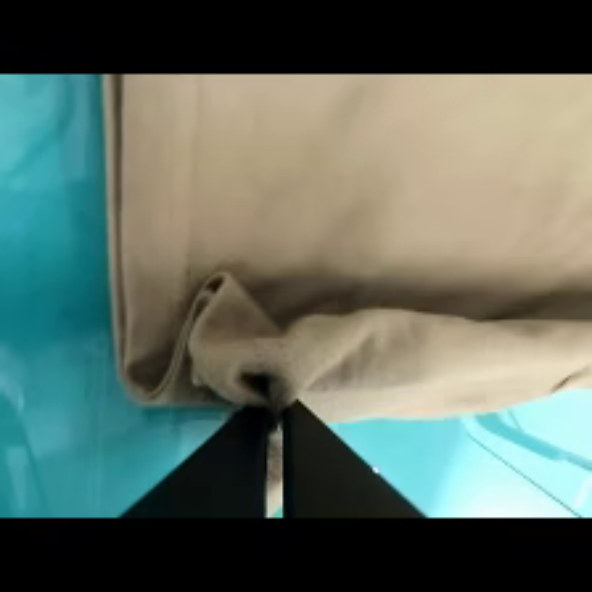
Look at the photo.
the spot at [43, 299] observed depth: 6.9 inches
the spot at [67, 107] observed depth: 6.2 inches
the spot at [17, 130] observed depth: 6.2 inches
the spot at [46, 331] observed depth: 7.0 inches
the spot at [30, 223] observed depth: 6.5 inches
the spot at [30, 371] observed depth: 7.2 inches
depth at the spot at [25, 315]: 6.9 inches
